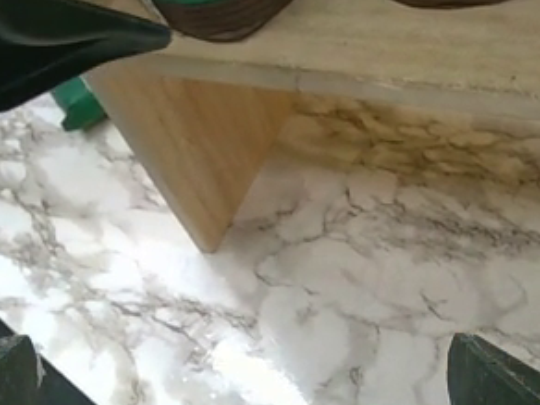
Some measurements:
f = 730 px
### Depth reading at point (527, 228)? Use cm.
Somewhere near 50.4 centimeters.

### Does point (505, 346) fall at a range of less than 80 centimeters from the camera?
yes

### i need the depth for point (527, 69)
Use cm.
30.5 centimeters.

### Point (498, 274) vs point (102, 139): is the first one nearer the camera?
yes

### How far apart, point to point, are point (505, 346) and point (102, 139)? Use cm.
Straight line: 41.6 centimeters.

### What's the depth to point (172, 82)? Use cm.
About 48.5 centimeters.

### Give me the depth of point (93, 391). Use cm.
Point (93, 391) sits about 52.8 centimeters away.

